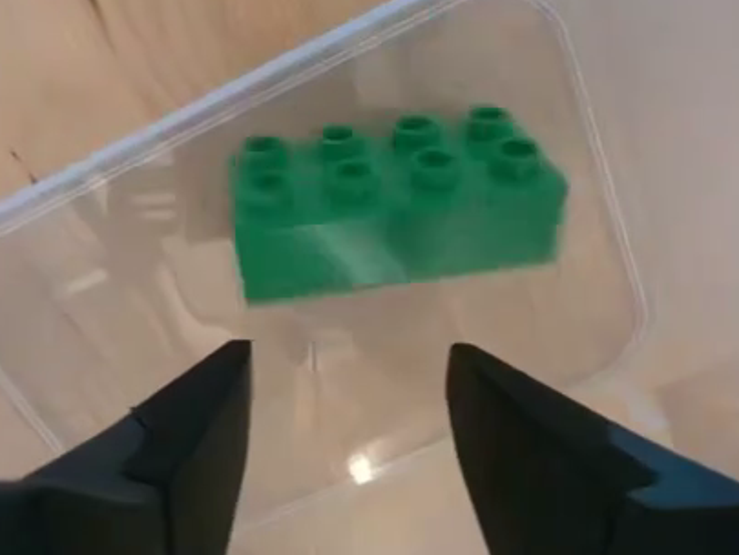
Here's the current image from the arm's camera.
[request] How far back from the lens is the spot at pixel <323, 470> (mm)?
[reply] Around 189 millimeters.
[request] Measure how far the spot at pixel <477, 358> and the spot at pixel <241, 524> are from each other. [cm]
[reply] Around 13.5 centimeters.
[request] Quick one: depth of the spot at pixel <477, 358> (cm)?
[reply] Around 9.9 centimeters.
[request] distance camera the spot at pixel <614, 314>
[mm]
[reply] Around 183 millimeters.
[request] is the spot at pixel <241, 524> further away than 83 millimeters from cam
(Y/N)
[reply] Y.
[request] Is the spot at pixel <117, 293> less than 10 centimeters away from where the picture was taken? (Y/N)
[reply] N.
